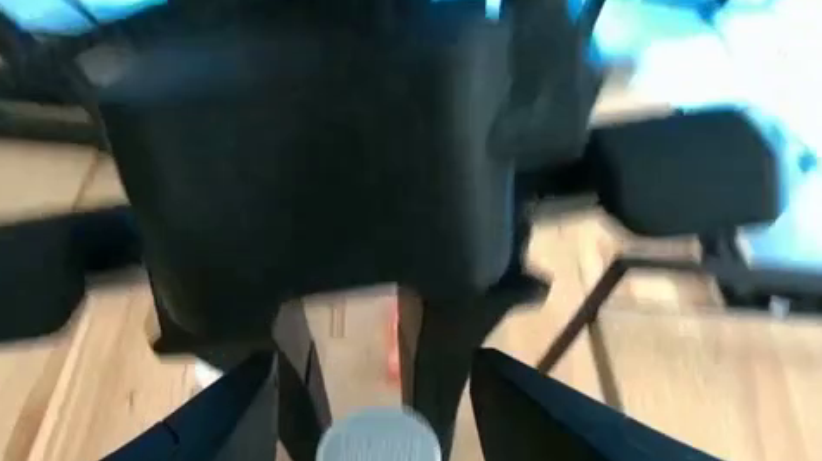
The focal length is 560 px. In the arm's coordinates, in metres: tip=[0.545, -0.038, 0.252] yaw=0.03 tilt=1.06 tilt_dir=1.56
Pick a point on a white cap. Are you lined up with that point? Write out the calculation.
White cap: pixel (379, 454)
Where the gripper would land, going straight down: (370, 420)
Offset right in the picture ≈ 0.002 m
Offset up in the picture ≈ -0.008 m
Picture right, in the arm's axes = (cos(yaw), sin(yaw)) = (cos(0.03), sin(0.03)) = (1.000, 0.030)
Picture up, in the arm's axes = (-sin(yaw), cos(yaw)) = (-0.030, 1.000)
Move = offset right · picture right + offset up · picture up = 0.002 · (1.000, 0.030) + (-0.008) · (-0.030, 1.000) = (0.002, -0.008) m
Target = tip + move = (0.545, -0.038) + (0.002, -0.008) = (0.547, -0.046) m
Length of the move = √(0.002² + (-0.008)²) = 0.008 m
Lined up (within 0.02 m)? 0.008 < 0.02, so yes
